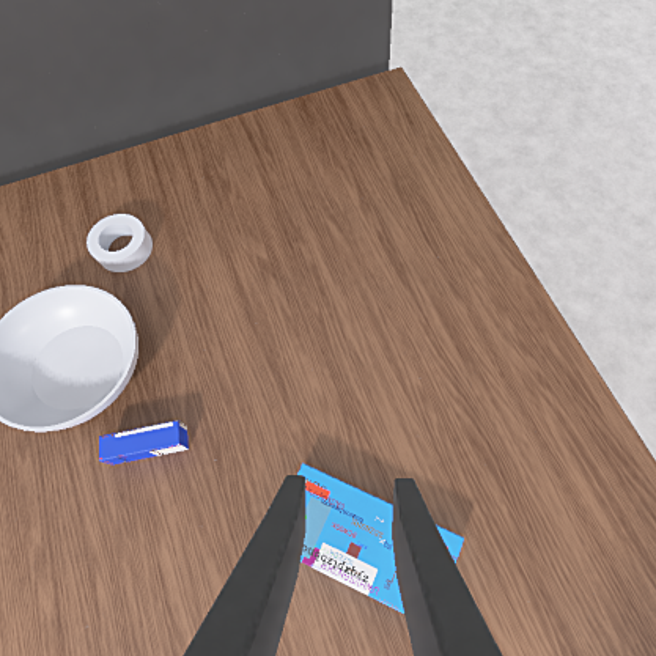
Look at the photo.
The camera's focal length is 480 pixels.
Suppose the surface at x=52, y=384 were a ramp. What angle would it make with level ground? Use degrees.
0°

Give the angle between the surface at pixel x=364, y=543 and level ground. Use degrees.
0°

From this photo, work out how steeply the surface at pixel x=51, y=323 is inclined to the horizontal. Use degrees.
41°

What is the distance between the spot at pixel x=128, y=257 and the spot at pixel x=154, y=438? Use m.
0.175 metres

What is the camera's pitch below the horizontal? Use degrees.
65°

